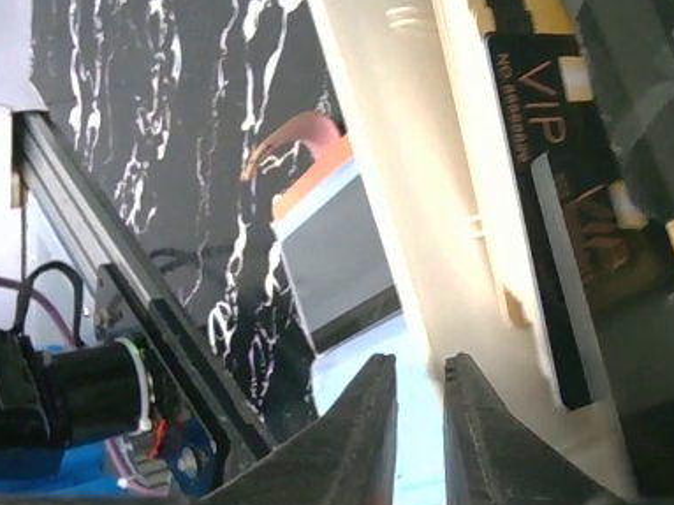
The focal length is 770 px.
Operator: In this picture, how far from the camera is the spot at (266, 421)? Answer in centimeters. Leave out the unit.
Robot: 40
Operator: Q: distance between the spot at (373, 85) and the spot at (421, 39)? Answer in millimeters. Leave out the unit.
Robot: 19
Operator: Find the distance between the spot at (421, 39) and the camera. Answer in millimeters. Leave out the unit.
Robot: 184
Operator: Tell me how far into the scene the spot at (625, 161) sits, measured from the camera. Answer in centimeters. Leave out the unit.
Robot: 16
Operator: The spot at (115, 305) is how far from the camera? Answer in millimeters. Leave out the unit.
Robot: 566
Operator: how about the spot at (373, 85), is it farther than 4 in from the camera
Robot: yes
